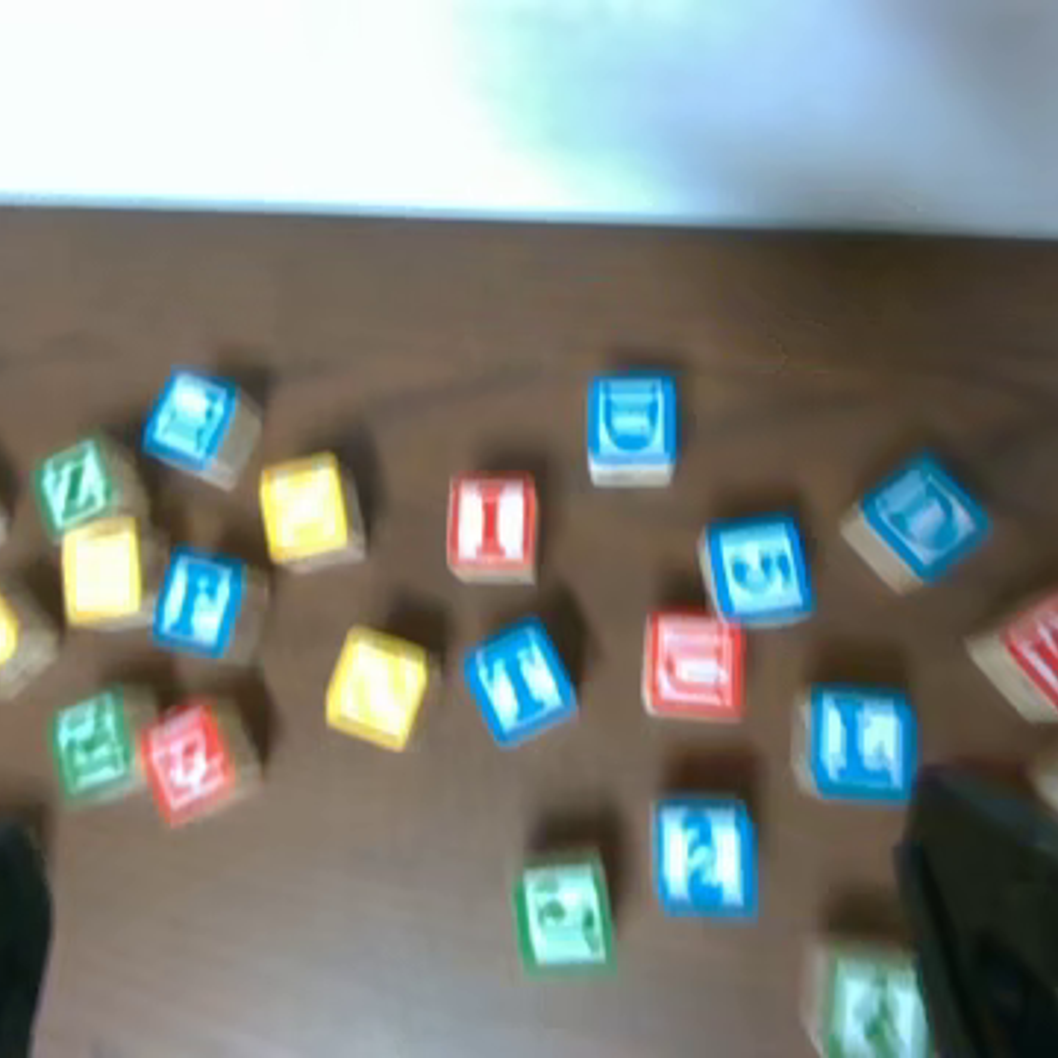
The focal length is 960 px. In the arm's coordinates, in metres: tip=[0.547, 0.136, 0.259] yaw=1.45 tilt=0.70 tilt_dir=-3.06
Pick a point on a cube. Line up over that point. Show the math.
Cube: pixel (703, 824)
Going straight down, the gripper lands at: (562, 803)
Error right in the picture ≈ 0.047 m
Error up in the picture ≈ -0.005 m
Picture right, in the arm's axes = (cos(yaw), sin(yaw)) = (cos(1.45), sin(1.45)) = (0.121, 0.993)
Picture up, in the arm's axes = (-sin(yaw), cos(yaw)) = (-0.993, 0.121)
Move = error right · picture right + error up · picture up = 0.047 · (0.121, 0.993) + (-0.005) · (-0.993, 0.121) = (0.011, 0.046) m
Target = tip + move = (0.547, 0.136) + (0.011, 0.046) = (0.558, 0.182) m
Distance to move = √(0.011² + 0.046²) = 0.047 m
Lined up before moving (within 0.02 m)? 0.047 ≥ 0.02, so no
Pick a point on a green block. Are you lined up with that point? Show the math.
Green block: pixel (565, 938)
Going straight down, the gripper lands at: (562, 803)
Error right in the picture ≈ 0.002 m
Error up in the picture ≈ -0.042 m
Picture right, in the arm's axes = (cos(yaw), sin(yaw)) = (cos(1.45), sin(1.45)) = (0.121, 0.993)
Picture up, in the arm's axes = (-sin(yaw), cos(yaw)) = (-0.993, 0.121)
Move = error right · picture right + error up · picture up = 0.002 · (0.121, 0.993) + (-0.042) · (-0.993, 0.121) = (0.042, -0.003) m
Target = tip + move = (0.547, 0.136) + (0.042, -0.003) = (0.589, 0.133) m
Distance to move = √(0.042² + (-0.003)²) = 0.042 m
Lined up (within 0.02 m)? 0.042 ≥ 0.02, so no
